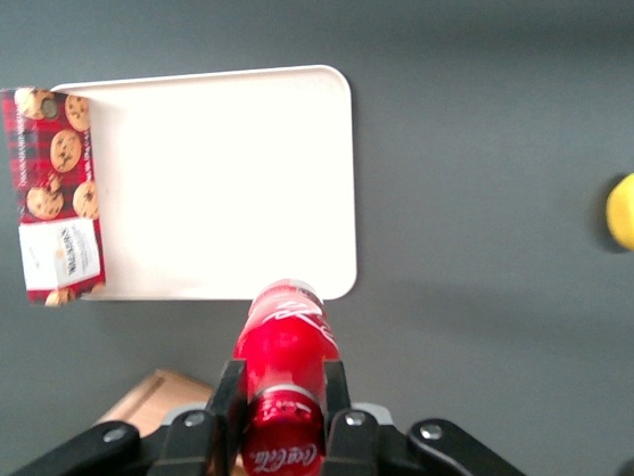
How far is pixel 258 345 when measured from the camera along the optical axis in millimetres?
164

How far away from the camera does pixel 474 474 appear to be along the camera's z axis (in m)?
0.087

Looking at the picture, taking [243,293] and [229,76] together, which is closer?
[229,76]

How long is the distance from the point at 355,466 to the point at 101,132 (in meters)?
0.530

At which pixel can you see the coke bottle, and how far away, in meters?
[282, 359], 0.154 meters

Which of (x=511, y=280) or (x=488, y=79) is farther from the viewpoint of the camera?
(x=511, y=280)

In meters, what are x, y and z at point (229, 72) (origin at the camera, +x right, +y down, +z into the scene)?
(-0.099, -0.187, 0.489)

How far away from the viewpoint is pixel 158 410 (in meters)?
0.479

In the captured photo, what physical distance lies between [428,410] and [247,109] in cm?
41.3

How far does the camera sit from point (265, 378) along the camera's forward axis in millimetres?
144

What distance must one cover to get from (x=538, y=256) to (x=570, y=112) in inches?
6.19

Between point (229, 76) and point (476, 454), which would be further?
point (229, 76)

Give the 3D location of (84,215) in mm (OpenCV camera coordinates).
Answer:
(-272, -26, 504)

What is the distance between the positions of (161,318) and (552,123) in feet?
1.650

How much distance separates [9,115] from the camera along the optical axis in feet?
1.411

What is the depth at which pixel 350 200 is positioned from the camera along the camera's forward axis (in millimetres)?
497

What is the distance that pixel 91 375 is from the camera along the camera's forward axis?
565mm

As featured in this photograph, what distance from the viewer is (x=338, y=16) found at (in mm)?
470
